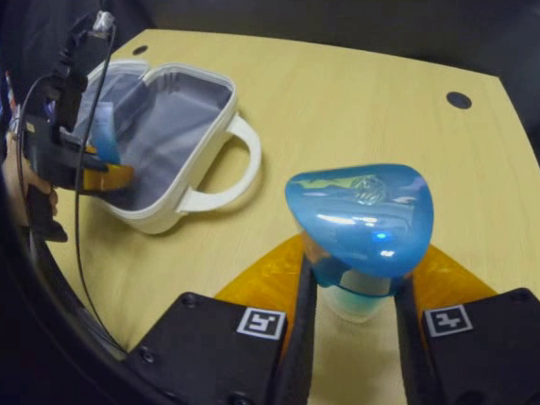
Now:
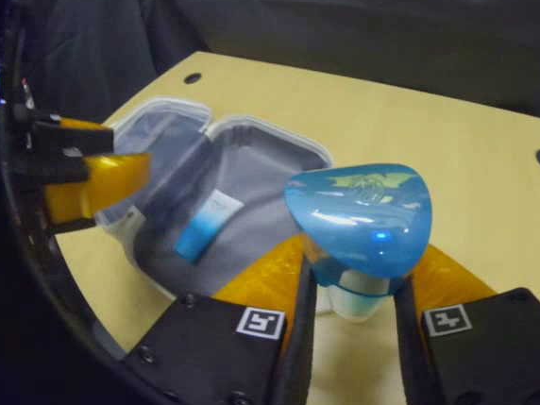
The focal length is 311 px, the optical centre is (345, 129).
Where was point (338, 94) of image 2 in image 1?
[261, 52]
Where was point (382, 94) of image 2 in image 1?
[302, 50]
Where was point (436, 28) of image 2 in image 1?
out of view
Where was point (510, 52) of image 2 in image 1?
[421, 6]
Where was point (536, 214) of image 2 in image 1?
[441, 144]
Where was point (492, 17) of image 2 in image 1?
out of view
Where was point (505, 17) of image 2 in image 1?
out of view
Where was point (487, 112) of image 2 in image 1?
[400, 61]
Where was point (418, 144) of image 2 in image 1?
[328, 87]
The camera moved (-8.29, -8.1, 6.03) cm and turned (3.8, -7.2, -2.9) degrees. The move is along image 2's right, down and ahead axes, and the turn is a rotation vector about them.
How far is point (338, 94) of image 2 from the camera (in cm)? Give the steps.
Same point in image 1: (261, 52)
Lens distortion: too large to triangulate
Estimated depth ≈ 65.7 cm
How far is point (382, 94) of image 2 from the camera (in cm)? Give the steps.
Same point in image 1: (302, 50)
Lens distortion: too large to triangulate
Estimated depth ≈ 65.7 cm
